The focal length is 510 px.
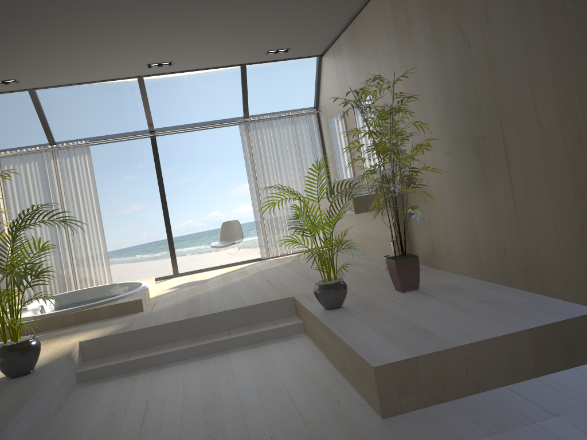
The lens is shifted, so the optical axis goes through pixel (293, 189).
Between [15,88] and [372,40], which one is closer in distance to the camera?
[372,40]

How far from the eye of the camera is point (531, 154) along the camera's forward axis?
3.17 m

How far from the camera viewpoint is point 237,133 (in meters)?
17.7

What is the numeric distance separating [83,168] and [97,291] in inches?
67.8

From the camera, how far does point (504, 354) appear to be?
2667 millimetres

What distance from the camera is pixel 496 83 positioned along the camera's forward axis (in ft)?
11.1

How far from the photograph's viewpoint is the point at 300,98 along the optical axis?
1768cm

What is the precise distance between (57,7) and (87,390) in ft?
10.00

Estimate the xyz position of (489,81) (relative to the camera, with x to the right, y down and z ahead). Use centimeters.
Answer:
(133, -74, 346)

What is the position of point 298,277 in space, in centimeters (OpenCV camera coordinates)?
(5, 96, 551)

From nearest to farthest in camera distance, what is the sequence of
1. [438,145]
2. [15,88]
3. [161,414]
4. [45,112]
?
[161,414], [438,145], [15,88], [45,112]

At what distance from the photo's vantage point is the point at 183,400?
10.6ft

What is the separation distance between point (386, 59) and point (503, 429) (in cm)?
366

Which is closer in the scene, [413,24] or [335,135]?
[413,24]

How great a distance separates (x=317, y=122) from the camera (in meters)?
7.62

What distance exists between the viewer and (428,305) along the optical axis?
3490mm

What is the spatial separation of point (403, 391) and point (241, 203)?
50.2ft

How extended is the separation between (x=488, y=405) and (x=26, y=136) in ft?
52.7

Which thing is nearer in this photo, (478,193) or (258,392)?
(258,392)

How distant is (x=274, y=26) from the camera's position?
556 cm

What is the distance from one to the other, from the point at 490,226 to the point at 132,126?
15152mm

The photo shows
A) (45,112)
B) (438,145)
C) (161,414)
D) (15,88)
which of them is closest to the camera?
(161,414)

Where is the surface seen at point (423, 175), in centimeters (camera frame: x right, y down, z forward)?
(119, -13, 466)
